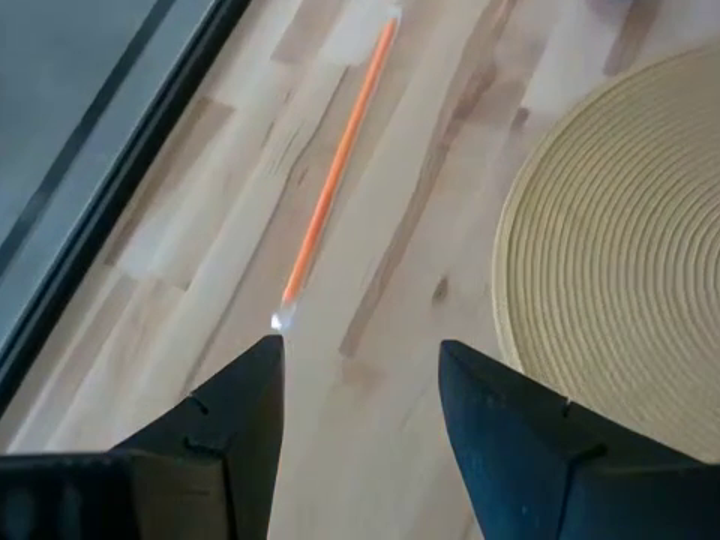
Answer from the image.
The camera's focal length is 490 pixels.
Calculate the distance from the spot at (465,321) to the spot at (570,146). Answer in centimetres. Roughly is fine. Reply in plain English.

roughly 14 centimetres

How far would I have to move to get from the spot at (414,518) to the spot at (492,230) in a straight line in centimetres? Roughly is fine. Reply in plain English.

About 19 centimetres apart.

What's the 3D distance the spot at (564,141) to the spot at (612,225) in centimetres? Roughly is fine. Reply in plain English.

Roughly 7 centimetres.

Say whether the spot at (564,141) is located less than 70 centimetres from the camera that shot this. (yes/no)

yes

